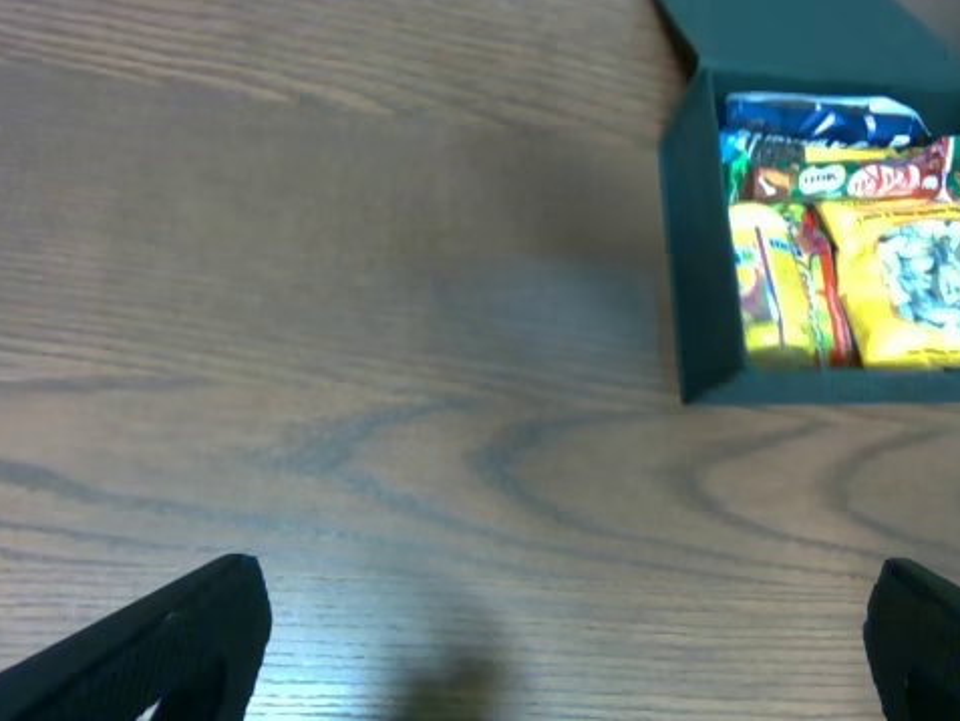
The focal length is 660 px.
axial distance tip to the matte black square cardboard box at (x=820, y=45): 0.40m.
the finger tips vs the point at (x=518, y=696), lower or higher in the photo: Higher.
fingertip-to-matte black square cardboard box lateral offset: 0.17m right.
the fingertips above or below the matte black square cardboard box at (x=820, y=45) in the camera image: Below.
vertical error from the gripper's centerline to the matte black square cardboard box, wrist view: 0.07m up.
